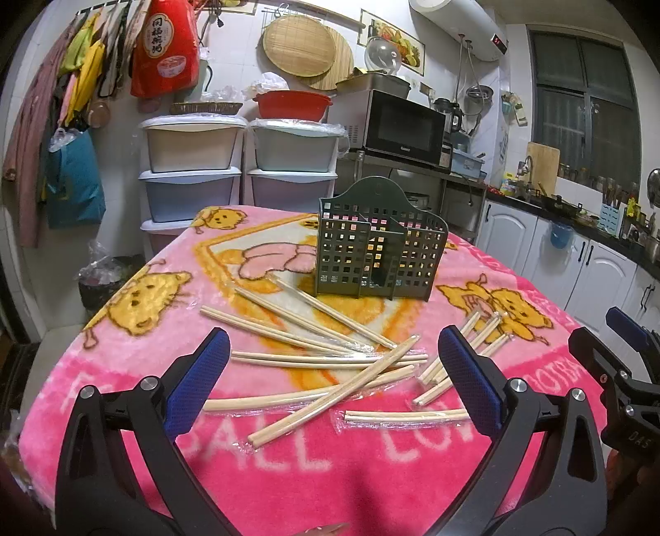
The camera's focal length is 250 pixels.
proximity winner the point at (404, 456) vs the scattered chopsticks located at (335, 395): The point at (404, 456).
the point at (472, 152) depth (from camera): 1745 mm.
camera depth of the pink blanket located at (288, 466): 128 mm.
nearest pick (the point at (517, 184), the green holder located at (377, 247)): The green holder located at (377, 247).
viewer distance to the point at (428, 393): 192 mm.
